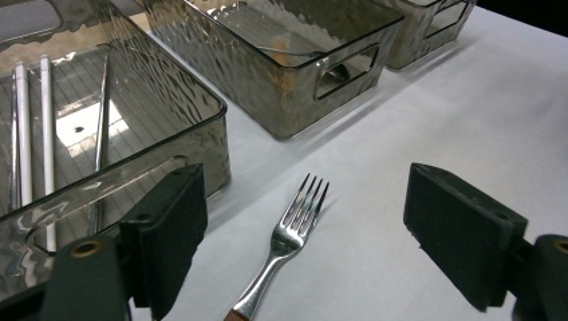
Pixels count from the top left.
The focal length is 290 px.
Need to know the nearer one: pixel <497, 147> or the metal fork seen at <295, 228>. The metal fork seen at <295, 228>.
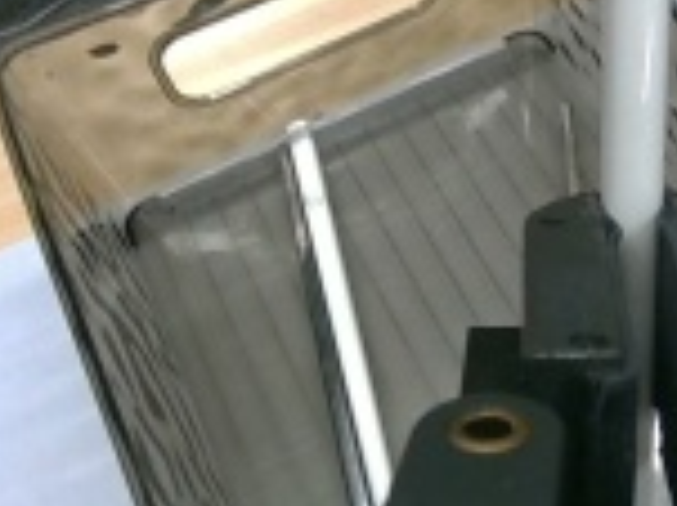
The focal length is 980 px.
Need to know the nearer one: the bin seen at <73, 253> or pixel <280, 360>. The bin seen at <73, 253>.
